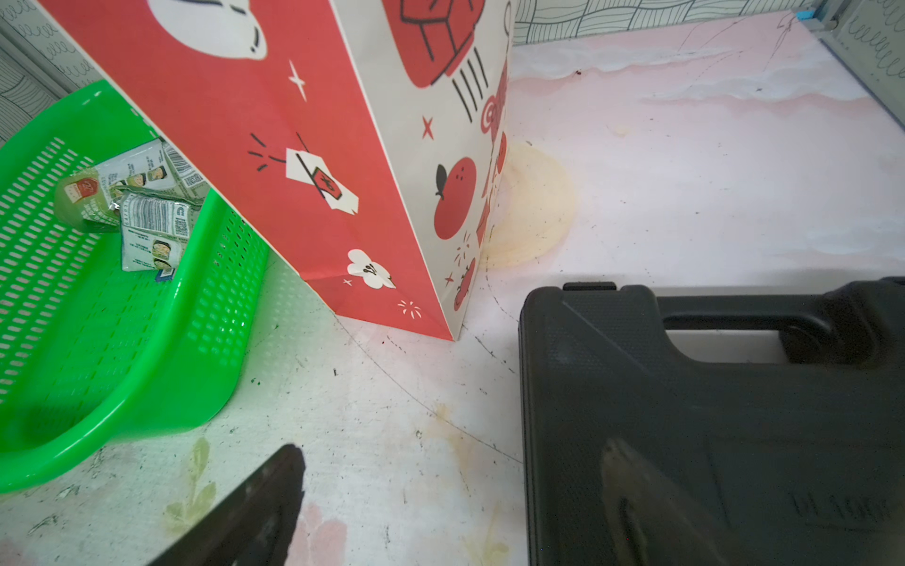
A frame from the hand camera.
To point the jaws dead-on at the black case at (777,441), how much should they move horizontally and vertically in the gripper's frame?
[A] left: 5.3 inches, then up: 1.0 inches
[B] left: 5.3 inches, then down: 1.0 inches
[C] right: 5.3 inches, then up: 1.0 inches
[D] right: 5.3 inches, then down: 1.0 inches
[D] right: 5.3 inches, then down: 1.0 inches
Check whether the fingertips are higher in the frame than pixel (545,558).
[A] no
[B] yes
[B] yes
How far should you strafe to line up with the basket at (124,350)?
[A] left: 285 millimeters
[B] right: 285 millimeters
[A] left: 285 millimeters
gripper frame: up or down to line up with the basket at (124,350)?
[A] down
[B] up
[A] down
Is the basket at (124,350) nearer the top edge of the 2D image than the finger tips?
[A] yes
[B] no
[A] yes
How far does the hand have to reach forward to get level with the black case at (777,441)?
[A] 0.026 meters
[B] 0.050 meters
[A] 0.026 meters
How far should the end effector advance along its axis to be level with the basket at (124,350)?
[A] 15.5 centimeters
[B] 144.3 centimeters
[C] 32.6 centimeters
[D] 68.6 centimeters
[A] 15.5 centimeters
